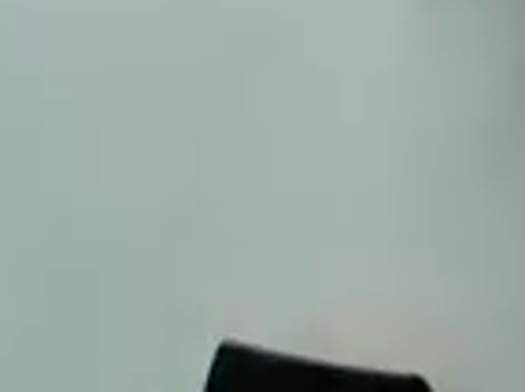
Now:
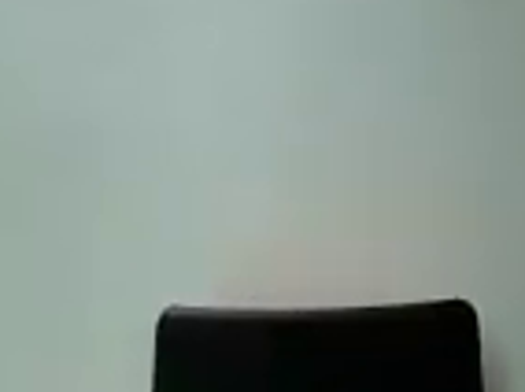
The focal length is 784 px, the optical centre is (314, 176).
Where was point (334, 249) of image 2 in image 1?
[360, 300]
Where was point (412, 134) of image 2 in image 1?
[435, 225]
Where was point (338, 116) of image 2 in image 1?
[384, 202]
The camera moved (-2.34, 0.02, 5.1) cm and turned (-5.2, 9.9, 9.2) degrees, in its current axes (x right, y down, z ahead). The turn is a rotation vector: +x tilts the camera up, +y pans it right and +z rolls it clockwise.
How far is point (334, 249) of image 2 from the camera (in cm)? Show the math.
In image 1: (360, 300)
Lens distortion: small
With the camera's turn undone = (360, 300) rotated by (5.2, -9.9, -9.2) degrees = (238, 230)
Parallax in x = 238 - 334 = -96 px
Pixels from centre = 238 - 314 = -76 px
Depth = (focal length * move right - pixels from centre * move ahead) / parallax = (784 * (-2.34) - (-76) * 5.1) / (-96) = (-1834.56 - (-387.6)) / (-96) = -1446.96 / (-96) = 15.1 cm
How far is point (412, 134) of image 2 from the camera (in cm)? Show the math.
In image 1: (435, 225)
Lens distortion: small
With the camera's turn undone = (435, 225) rotated by (5.2, -9.9, -9.2) degrees = (300, 145)
Parallax in x = 300 - 412 = -112 px
Pixels from centre = 300 - 314 = -14 px
Depth = (focal length * move right - pixels from centre * move ahead) / parallax = (784 * (-2.34) - (-14) * 5.1) / (-112) = (-1834.56 - (-71.4)) / (-112) = -1763.16 / (-112) = 15.7 cm
